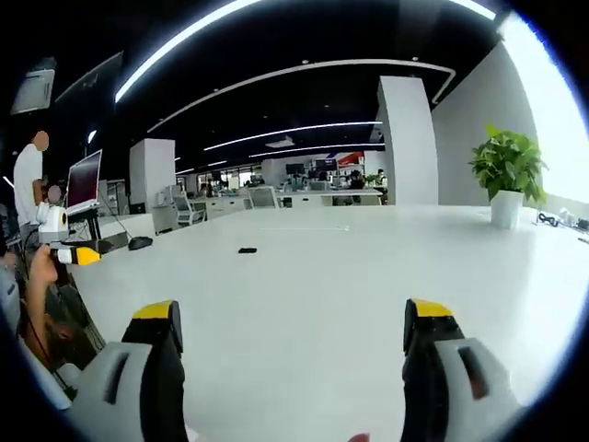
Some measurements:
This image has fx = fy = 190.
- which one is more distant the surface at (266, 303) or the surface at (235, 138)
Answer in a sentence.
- Between the surface at (266, 303) and the surface at (235, 138), the more distant from the lens is the surface at (235, 138).
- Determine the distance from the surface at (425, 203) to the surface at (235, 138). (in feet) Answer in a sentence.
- The segment joining the surface at (425, 203) and the surface at (235, 138) has a length of 16.5 ft.
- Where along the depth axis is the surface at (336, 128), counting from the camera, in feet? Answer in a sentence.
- From the lens, the surface at (336, 128) is about 16.3 ft away.
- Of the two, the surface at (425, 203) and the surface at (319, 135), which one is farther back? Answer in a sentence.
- Comparing how far the surface at (425, 203) and the surface at (319, 135) are from the camera, the farther is the surface at (319, 135).
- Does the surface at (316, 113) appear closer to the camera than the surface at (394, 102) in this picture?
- no
